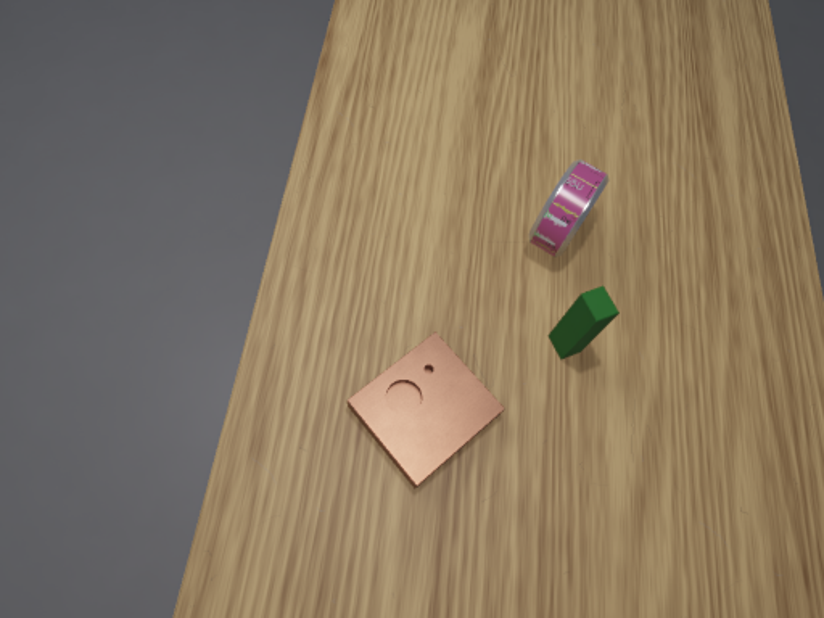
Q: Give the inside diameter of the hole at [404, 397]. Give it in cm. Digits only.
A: 3.0
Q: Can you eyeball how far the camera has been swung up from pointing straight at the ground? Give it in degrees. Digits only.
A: 24
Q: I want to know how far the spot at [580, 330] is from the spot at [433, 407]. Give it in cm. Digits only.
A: 13.2
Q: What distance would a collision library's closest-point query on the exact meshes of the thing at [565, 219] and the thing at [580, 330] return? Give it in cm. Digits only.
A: 5.8
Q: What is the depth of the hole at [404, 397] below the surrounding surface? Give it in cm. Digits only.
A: 0.8
